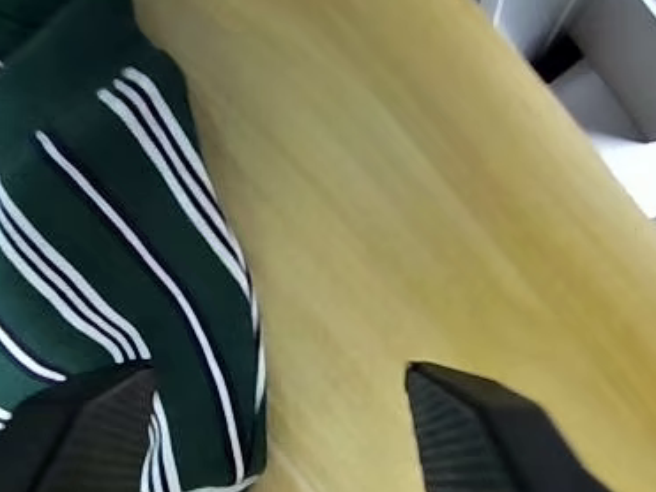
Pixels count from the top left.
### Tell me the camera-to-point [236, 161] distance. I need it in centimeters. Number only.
14.2

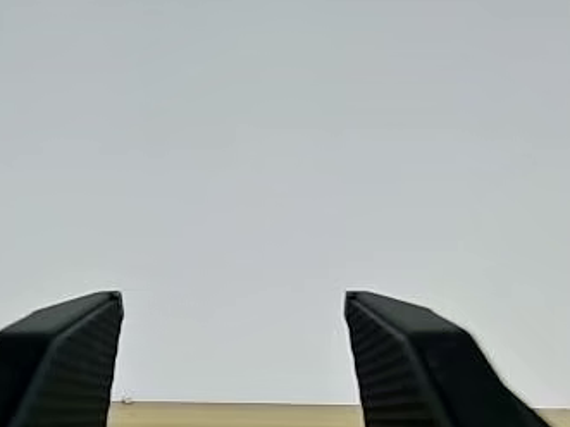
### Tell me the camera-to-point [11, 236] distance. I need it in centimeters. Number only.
66.5

